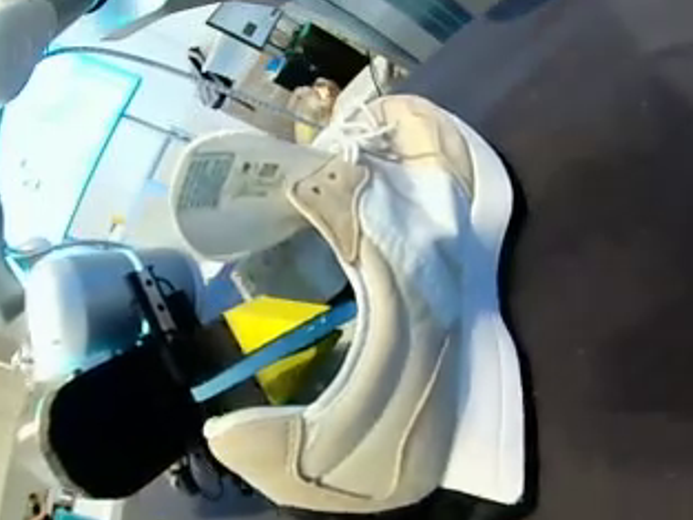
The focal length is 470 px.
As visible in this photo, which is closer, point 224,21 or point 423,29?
point 423,29

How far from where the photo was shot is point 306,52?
2.431m

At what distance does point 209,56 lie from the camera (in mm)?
2837

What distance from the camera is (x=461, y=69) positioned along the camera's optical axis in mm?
369

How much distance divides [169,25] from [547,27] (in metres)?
3.154

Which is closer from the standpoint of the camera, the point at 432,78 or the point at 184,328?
the point at 184,328

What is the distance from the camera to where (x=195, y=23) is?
276.6 cm

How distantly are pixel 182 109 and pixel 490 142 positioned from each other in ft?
10.943

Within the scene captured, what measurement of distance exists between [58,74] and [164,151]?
1472 millimetres

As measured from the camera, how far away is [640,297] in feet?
0.540

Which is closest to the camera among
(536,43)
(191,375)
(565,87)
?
(191,375)

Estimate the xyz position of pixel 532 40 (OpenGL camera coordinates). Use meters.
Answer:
(0.135, 0.170, -0.304)

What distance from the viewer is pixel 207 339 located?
0.238 meters

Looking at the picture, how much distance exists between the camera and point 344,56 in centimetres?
246.1

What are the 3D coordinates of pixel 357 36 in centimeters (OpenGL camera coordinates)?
(2.0, 40.8, -78.0)

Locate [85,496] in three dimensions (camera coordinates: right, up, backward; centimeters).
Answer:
(-13.0, -10.9, -18.2)

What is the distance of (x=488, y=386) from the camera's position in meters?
0.184

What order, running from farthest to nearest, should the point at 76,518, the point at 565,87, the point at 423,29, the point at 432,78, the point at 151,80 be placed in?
the point at 151,80 → the point at 76,518 → the point at 423,29 → the point at 432,78 → the point at 565,87

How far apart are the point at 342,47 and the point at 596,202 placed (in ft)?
8.268

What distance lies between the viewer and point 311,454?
158mm

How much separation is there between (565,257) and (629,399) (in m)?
0.078

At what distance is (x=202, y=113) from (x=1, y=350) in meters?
4.599
